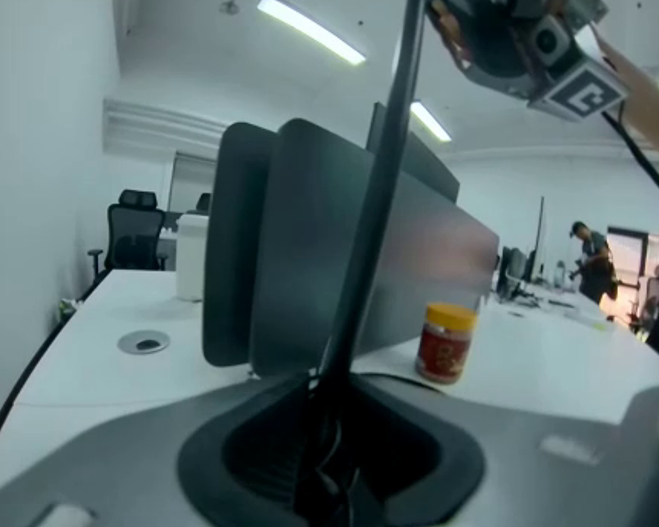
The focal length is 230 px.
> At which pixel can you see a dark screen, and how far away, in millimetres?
column 285, row 245, 195mm
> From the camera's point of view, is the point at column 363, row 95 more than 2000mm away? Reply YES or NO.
YES.
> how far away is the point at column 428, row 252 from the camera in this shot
357mm.
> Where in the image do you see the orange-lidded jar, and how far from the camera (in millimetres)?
column 446, row 342, 253mm
